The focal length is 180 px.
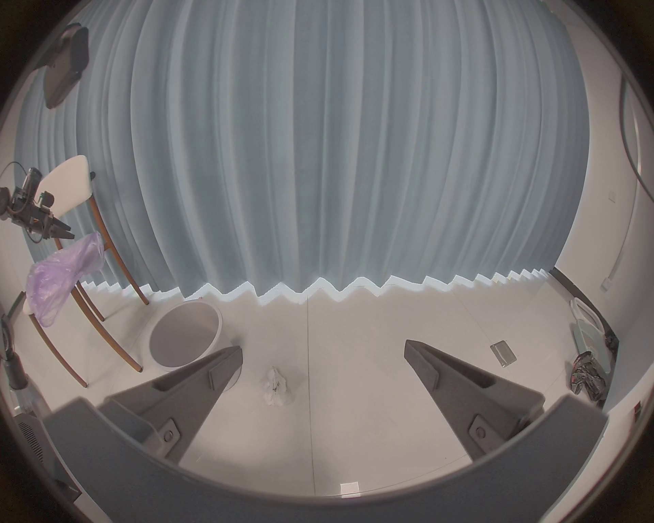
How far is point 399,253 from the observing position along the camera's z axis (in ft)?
2.380

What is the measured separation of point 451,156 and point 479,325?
2.281 ft

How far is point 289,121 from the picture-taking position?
16.13 inches

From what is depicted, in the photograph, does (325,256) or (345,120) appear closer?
(345,120)

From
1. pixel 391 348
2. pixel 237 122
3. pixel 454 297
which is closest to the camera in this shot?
pixel 237 122

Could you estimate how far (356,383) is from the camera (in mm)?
467

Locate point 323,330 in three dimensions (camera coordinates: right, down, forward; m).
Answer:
(-0.010, 0.252, 0.625)

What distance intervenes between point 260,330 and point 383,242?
593 mm

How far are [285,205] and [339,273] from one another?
0.354 metres

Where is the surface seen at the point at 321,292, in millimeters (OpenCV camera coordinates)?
(-22, 135, 786)

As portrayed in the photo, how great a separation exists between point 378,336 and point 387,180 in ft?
1.804

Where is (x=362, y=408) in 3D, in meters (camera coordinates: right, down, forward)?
(0.102, 0.413, 0.405)

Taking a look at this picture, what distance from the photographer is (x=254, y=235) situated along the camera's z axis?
24.56 inches

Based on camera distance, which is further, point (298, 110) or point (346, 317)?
point (346, 317)

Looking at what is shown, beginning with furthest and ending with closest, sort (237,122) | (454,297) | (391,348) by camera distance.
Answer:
(454,297) → (391,348) → (237,122)

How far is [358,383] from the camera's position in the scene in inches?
18.28

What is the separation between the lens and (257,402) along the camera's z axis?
0.409m

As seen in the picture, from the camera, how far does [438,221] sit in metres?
0.634

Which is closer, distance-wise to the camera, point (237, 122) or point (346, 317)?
point (237, 122)

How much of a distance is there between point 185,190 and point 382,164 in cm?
69.4

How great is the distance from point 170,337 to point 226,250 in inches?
16.35

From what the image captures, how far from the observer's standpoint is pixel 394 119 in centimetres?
43.4

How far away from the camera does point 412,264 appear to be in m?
0.772
